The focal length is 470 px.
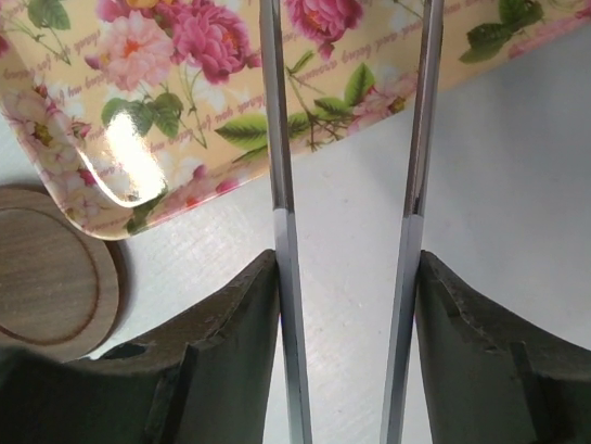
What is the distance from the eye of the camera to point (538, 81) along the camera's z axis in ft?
0.571

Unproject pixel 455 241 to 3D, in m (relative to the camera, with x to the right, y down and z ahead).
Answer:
(0.070, 0.009, 0.198)

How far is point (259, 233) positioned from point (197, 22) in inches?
3.62

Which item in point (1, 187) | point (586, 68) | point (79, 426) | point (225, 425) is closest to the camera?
point (79, 426)

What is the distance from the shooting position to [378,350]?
0.719 feet

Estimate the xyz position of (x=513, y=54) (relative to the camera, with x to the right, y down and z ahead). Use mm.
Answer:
(79, -61, 159)

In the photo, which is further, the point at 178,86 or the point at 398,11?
the point at 178,86

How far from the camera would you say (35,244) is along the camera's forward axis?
233 millimetres

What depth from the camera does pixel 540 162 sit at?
0.597 ft

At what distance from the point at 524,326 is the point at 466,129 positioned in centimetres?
11.9

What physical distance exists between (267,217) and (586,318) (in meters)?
0.150

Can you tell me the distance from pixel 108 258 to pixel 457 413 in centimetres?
18.2

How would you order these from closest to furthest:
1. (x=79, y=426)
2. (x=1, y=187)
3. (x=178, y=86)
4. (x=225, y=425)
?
(x=79, y=426) → (x=225, y=425) → (x=178, y=86) → (x=1, y=187)

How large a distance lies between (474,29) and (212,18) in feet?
0.342

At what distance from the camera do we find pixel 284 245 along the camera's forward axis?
0.479ft

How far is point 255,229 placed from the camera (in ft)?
0.706

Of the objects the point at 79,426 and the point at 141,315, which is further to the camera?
the point at 141,315

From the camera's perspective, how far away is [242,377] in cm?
9.4

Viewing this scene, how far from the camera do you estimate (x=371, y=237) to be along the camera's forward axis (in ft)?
0.674

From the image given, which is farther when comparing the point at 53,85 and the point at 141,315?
the point at 141,315

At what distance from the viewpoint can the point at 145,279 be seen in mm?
233

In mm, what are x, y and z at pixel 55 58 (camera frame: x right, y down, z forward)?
(-101, -70, 209)
